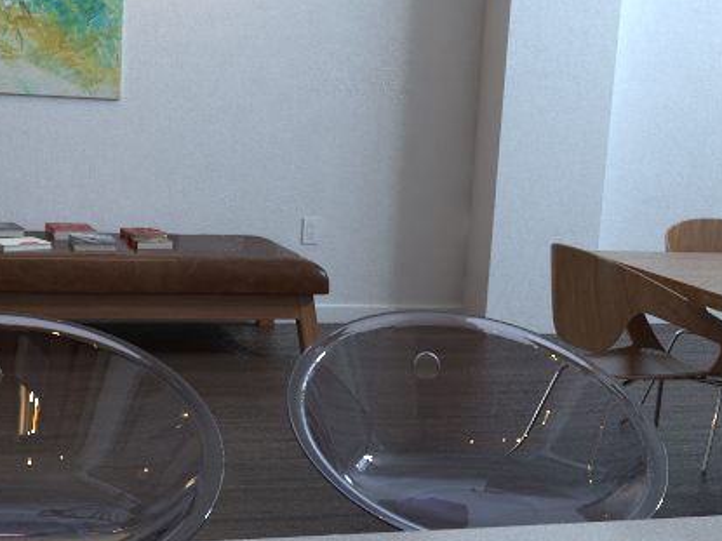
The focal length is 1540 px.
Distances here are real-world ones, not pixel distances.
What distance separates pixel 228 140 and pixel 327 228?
26.5 inches

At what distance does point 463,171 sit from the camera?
26.1ft

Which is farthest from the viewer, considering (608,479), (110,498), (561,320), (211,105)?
(211,105)

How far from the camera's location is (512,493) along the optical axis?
217 centimetres

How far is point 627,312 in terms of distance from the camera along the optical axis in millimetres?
4586

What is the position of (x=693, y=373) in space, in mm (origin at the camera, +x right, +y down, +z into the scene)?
(1031, 318, 4750)

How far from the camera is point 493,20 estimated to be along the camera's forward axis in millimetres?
7765

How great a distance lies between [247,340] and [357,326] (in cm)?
506

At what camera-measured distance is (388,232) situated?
7867 millimetres

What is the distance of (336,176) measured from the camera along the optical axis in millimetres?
7731

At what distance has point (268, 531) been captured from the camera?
4428 mm

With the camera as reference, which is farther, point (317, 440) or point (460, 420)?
point (460, 420)

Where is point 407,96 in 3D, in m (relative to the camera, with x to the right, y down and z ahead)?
(0.24, -0.87, 7.79)

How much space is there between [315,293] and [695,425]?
5.81 feet

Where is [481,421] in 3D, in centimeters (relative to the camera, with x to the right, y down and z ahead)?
(18, 22, 227)

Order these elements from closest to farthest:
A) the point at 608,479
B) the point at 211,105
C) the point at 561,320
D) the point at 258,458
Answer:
the point at 608,479 < the point at 561,320 < the point at 258,458 < the point at 211,105

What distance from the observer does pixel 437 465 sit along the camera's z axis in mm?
2233

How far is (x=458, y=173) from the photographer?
794 cm

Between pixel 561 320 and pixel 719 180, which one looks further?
pixel 719 180

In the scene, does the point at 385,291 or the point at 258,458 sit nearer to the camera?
the point at 258,458

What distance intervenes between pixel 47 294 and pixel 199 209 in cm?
123

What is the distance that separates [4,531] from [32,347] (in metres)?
0.27

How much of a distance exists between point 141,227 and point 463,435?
5344 mm
